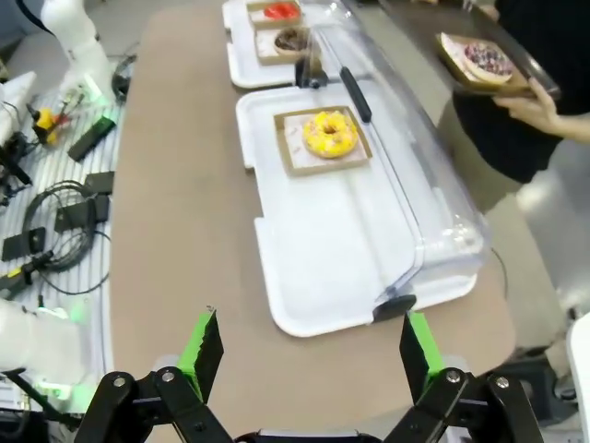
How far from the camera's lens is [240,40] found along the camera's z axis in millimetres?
736

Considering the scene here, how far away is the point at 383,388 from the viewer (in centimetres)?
40.3

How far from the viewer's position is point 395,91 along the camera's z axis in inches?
15.63

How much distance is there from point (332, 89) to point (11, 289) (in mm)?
820

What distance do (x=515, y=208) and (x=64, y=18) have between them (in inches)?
82.26

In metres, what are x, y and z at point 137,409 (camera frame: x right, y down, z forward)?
(-0.053, 0.061, 0.094)

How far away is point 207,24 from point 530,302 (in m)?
1.76

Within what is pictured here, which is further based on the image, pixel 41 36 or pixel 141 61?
pixel 41 36

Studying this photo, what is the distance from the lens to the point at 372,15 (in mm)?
2445

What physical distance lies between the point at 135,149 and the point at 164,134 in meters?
0.07

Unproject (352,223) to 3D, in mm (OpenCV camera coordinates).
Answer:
(86, -9, 503)

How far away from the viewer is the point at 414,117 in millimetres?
379

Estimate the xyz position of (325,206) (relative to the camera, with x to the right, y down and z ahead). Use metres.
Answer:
(0.047, -0.036, 0.516)

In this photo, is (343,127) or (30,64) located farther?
(30,64)

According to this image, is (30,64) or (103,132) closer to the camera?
(103,132)

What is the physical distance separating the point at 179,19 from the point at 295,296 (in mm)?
879

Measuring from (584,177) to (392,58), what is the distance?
1.65 metres

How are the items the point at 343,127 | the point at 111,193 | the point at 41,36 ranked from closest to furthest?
the point at 343,127 < the point at 111,193 < the point at 41,36

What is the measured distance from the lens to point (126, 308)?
44.2 centimetres

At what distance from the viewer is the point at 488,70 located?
0.43 m

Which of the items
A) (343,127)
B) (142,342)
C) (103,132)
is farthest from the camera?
(103,132)

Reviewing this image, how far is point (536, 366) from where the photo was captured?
34.51 inches

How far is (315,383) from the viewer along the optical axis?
1.326ft
